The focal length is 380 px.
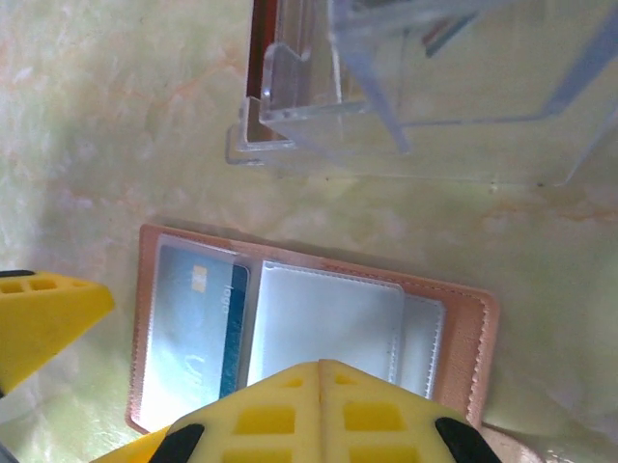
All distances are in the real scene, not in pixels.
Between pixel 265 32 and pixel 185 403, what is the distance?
160 mm

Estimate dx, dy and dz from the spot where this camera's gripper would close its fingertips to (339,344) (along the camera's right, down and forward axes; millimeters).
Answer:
(8, 3, 38)

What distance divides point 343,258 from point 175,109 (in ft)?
0.375

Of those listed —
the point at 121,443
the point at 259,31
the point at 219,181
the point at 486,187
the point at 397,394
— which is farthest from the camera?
the point at 121,443

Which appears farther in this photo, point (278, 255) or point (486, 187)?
point (278, 255)

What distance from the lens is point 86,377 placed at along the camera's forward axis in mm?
221

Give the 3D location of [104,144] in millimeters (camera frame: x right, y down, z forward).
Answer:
(-118, -50, 213)

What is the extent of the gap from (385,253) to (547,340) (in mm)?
53

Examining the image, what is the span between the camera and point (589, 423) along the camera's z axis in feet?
0.326

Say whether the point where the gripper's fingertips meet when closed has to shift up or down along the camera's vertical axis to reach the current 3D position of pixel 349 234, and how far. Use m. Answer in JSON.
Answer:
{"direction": "up", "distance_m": 0.035}

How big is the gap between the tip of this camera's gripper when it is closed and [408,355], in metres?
0.040

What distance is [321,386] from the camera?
0.076m

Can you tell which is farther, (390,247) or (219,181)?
(219,181)

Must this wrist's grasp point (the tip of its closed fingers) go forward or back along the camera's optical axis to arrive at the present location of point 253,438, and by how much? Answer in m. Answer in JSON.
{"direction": "back", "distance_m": 0.033}

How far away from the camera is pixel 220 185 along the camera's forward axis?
0.167 m

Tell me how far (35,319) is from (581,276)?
21.3 cm

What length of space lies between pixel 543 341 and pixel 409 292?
39mm

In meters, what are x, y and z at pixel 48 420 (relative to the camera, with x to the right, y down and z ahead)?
(-0.172, 0.123, 0.243)

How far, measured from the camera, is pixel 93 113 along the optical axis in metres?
0.219

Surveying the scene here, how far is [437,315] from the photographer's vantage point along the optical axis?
117mm

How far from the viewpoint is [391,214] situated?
128 mm

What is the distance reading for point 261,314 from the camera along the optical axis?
0.478 ft

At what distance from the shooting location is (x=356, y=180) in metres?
0.134

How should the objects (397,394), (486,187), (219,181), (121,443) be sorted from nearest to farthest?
(397,394) → (486,187) → (219,181) → (121,443)

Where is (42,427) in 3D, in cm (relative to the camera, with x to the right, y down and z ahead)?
(-17.8, 13.0, 24.7)

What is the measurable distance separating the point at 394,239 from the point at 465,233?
0.023 m
